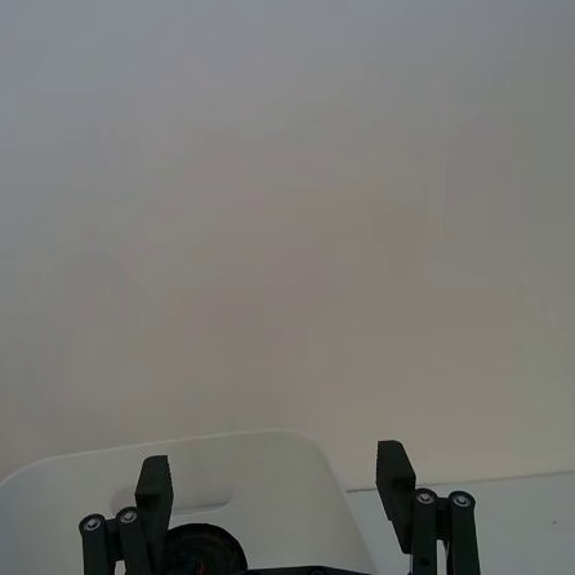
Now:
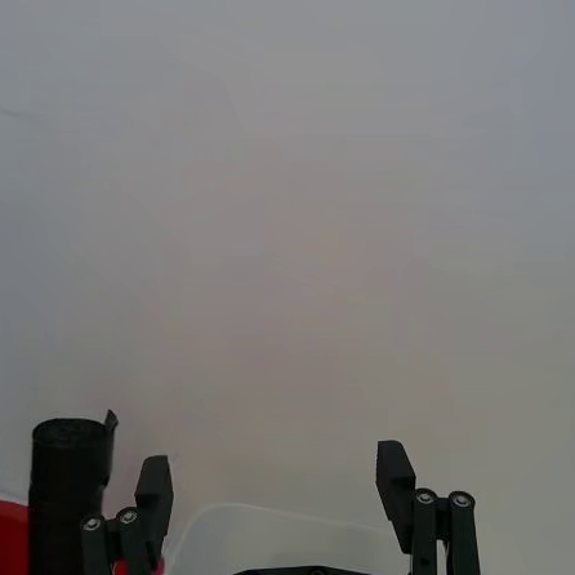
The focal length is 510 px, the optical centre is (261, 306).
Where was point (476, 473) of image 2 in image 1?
[293, 346]
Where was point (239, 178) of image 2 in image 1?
out of view
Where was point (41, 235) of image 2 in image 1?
out of view
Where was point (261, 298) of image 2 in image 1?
[12, 229]
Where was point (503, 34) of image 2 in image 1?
out of view
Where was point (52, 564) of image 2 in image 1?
out of view
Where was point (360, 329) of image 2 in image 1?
[133, 234]
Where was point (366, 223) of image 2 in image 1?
[98, 112]
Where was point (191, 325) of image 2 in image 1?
out of view
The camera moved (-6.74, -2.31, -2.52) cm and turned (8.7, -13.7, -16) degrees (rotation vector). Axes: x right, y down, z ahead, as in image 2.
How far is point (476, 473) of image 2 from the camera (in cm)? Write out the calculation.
Same point in image 1: (293, 346)
Lens distortion: small
Without the rotation = (293, 346) rotated by (-8.7, 13.7, 16) degrees = (396, 454)
Disparity in x = 396 - 476 = -80 px
Pixels from centre = 396 - 261 = 135 px
Depth = (focal length * move right - pixels from centre * move ahead) / disparity = (510 * (-6.74) - 135 * (-2.52)) / (-80) = (-3437.4 - (-340.2)) / (-80) = -3097.2 / (-80) = 38.7 cm
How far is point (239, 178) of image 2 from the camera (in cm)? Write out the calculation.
Same point in image 1: out of view, so can't triangulate
Depth ~ 37.1 cm
